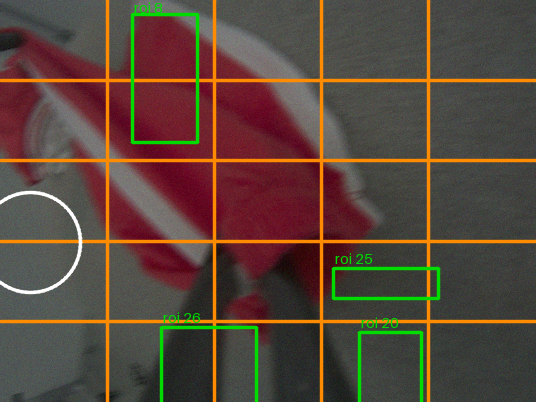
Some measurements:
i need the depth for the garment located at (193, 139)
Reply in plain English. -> It's about 14.5cm away.
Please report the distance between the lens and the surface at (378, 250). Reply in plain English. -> Roughly 14.0cm from the viewpoint.
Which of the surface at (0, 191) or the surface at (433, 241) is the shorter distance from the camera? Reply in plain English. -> Pretty sure it's the surface at (433, 241).
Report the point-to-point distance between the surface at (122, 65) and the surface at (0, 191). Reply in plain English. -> Around 79.3cm, point to point.
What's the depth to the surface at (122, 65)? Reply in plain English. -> 31.2cm from the camera.
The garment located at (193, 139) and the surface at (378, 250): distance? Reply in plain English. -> 10.9cm or so.
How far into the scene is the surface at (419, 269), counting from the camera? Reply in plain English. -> Close to 13.1cm.
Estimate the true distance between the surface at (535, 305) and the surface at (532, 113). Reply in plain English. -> ~7.3cm
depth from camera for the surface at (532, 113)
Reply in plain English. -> 11.3cm or so.
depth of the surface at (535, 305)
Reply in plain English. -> Depth: 10.9cm.
